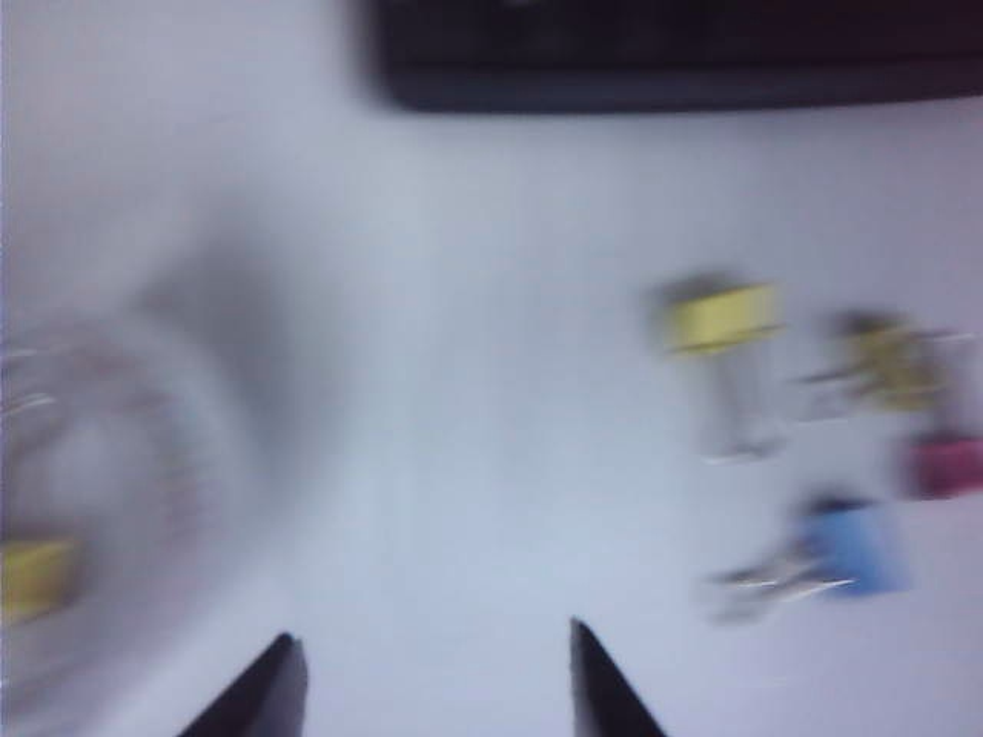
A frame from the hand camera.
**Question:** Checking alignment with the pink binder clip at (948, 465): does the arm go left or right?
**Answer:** Looks like right.

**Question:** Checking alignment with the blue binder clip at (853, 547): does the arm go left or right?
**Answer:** Looks like right.

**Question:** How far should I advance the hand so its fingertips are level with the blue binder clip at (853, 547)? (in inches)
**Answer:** 3.4 in in the pointing direction.

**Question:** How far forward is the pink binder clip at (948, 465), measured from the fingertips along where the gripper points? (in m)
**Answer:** Approximately 0.106 m.

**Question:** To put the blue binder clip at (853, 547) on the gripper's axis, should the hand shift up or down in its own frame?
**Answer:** In gripper coordinates, the vertical direction toward the blue binder clip at (853, 547) is down.

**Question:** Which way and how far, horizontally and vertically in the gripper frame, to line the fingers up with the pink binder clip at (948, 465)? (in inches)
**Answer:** The gripper should go 5.6 in right and 1.9 in down.

